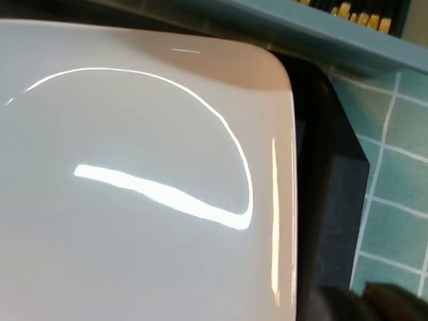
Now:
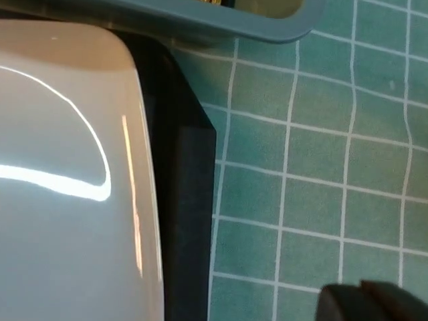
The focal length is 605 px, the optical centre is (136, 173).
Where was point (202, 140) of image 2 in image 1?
[354, 171]
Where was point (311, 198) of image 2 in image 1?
out of view
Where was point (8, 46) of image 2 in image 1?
[170, 58]
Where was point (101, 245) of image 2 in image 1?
[237, 262]
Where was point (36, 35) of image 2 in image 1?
[198, 50]
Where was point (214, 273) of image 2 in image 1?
hidden
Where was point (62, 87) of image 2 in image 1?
[216, 103]
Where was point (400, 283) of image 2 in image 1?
out of view
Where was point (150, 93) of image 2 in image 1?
[302, 119]
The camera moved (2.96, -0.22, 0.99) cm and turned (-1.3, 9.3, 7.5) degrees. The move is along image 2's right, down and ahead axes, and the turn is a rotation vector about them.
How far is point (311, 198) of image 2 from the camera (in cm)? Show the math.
In image 1: out of view, so can't triangulate
Depth by eye ~ 44.3 cm
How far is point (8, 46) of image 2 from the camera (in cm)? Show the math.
In image 1: (170, 58)
Lens distortion: small
Without the rotation = (170, 58) rotated by (1.3, -9.3, -7.5) degrees = (55, 46)
Disparity in x = 55 - 8 = 47 px
Pixels from centre = 55 - 136 = -81 px
Depth = (focal length * move right - pixels from centre * move ahead) / disparity = (605 * 2.96 - (-81) * 0.99) / 47 = (1790.8 - (-80.19)) / 47 = 1870.99 / 47 = 39.8 cm
